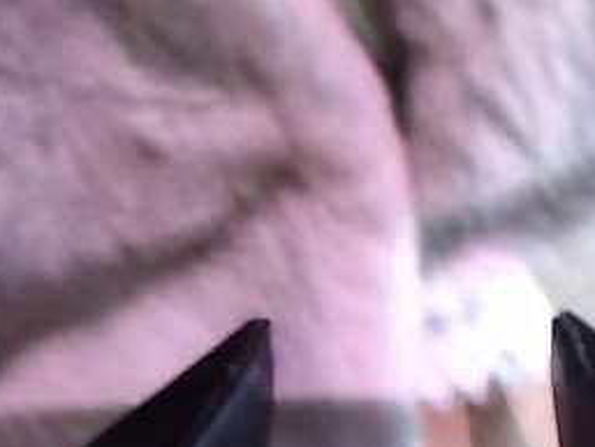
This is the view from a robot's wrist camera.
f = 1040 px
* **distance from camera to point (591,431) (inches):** 4.4
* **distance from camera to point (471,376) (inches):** 7.1
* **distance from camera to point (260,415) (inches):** 4.9
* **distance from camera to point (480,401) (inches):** 7.0
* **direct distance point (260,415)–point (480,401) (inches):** 2.5
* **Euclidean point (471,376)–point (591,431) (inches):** 2.7
